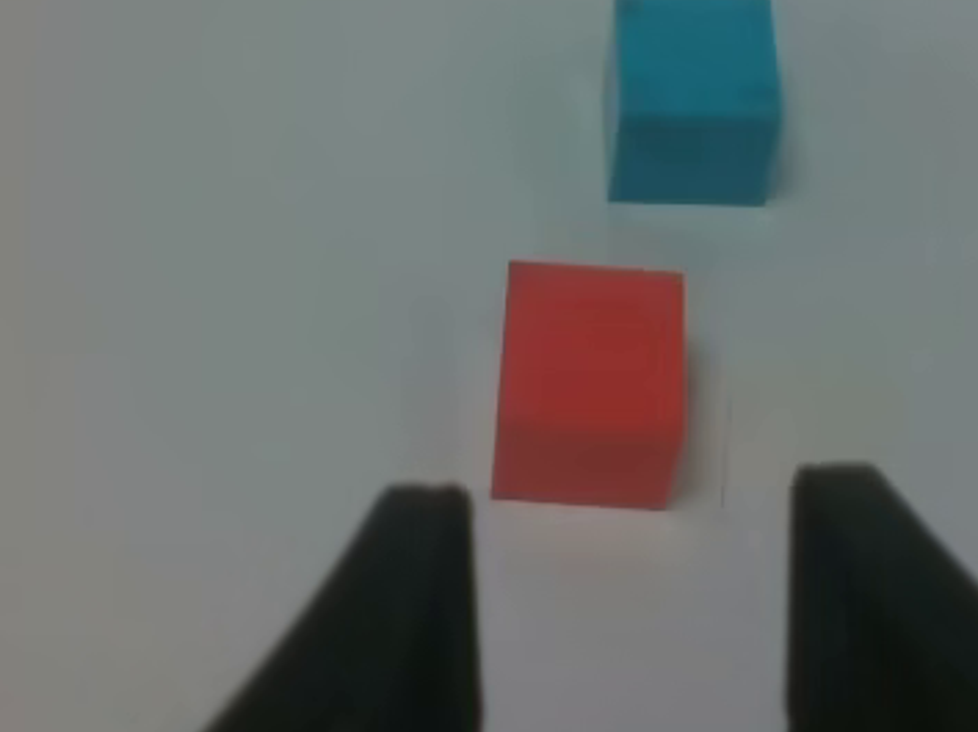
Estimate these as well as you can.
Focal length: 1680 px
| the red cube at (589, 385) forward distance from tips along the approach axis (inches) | 8.4 |
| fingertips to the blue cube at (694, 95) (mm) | 294 |
